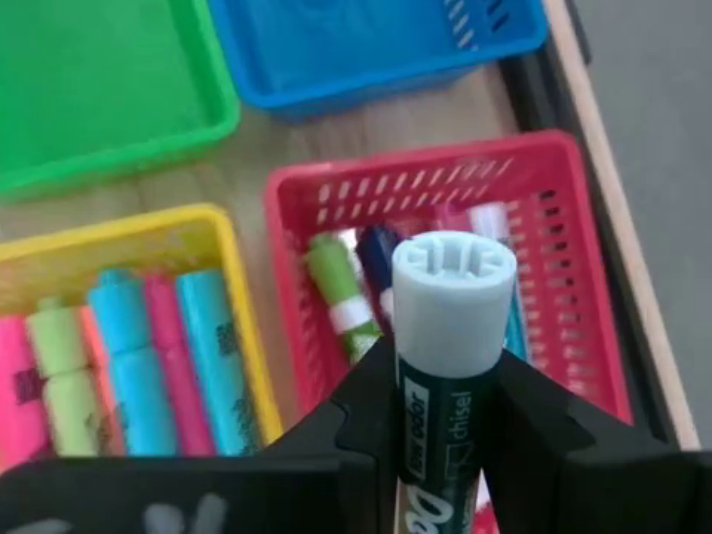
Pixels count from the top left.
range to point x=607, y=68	46.5 inches.
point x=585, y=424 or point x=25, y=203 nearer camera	Point x=585, y=424.
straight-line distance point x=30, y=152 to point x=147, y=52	2.4 inches.
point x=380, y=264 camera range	7.8 inches.
